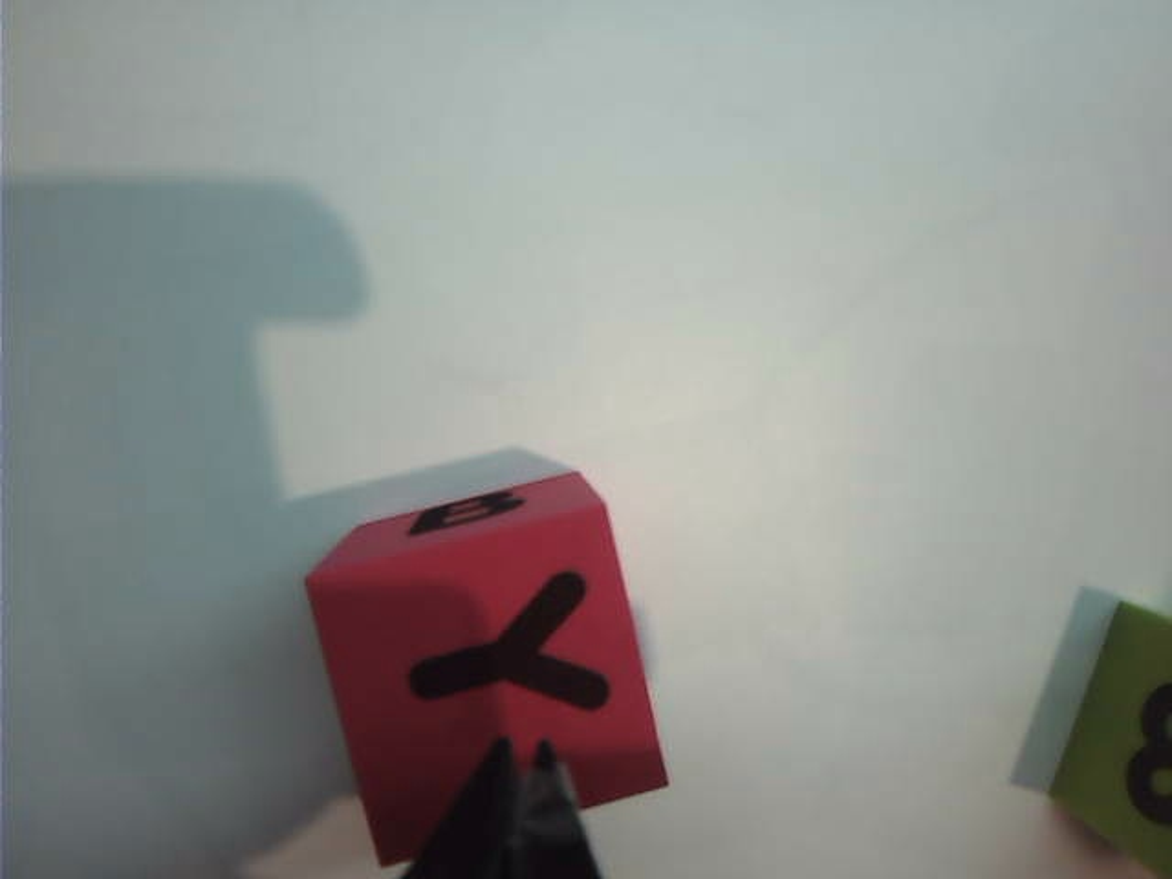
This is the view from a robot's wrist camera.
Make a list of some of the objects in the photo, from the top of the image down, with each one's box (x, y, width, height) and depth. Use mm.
- red cube: [308, 472, 359, 392]; 136 mm
- green cube: [1049, 602, 123, 273]; 189 mm

